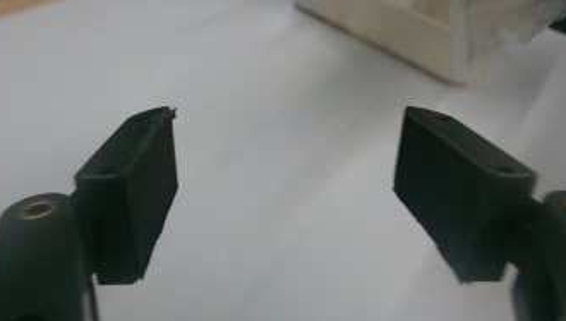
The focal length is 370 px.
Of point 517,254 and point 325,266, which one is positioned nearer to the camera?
point 517,254

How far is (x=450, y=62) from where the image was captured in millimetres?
342

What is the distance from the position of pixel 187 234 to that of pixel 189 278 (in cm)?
2.7

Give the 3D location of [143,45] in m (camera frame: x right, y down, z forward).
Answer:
(-0.129, -0.106, 0.334)

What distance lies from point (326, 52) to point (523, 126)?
18.9cm

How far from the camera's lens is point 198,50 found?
0.341 metres

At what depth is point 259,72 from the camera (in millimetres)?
331

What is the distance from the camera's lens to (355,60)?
1.203 ft

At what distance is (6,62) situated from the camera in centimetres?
29.1

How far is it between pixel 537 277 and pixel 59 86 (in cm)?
31.7

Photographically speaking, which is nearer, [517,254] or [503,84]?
[517,254]

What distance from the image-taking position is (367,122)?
308 mm

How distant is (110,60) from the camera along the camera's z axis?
0.312 m

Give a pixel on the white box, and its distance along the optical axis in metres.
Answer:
(381,14), 0.354 metres

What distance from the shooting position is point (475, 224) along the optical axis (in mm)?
80

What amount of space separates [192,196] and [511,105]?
0.306 meters

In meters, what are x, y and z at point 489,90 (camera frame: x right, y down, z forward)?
(0.199, -0.068, 0.367)

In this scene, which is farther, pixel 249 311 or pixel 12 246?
pixel 249 311
